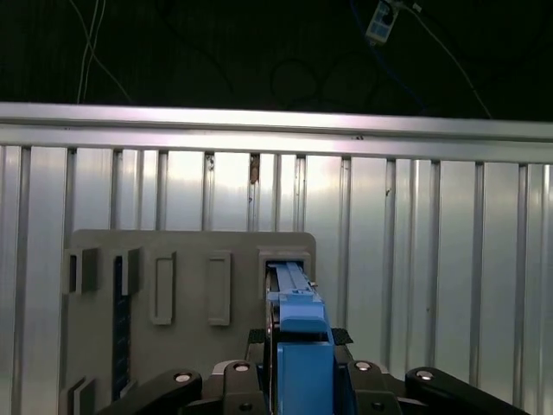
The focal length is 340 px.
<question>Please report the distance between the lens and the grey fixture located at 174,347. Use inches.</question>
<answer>11.3</answer>
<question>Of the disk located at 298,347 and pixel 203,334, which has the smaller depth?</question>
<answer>disk located at 298,347</answer>
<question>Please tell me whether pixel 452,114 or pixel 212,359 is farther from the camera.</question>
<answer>pixel 452,114</answer>
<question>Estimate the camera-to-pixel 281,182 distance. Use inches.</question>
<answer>11.8</answer>
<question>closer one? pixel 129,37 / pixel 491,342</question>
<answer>pixel 491,342</answer>
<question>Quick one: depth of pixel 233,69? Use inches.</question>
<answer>44.7</answer>
